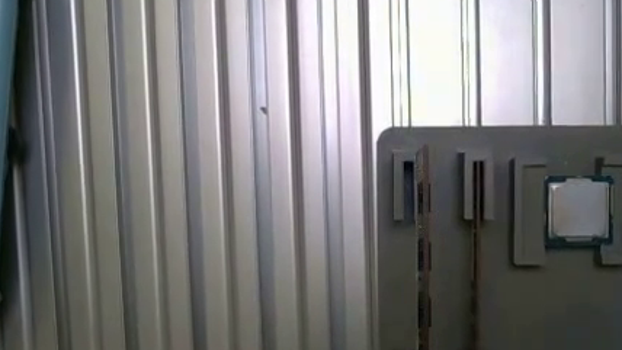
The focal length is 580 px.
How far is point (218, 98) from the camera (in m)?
0.320
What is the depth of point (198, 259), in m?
0.326
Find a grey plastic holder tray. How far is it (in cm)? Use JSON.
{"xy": [573, 318], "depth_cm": 31.8}
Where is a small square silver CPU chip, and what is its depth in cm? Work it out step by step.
Position in the image: (576, 199)
Edges: (579, 177), (579, 244)
Size in pixels = 244 − 177 = 67 px
Real size ≈ 3.5 cm
Distance = focal length × real size ÷ size in pixels = 580 × 3.5 ÷ 67 = 30.3 cm
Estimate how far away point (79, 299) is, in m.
0.328
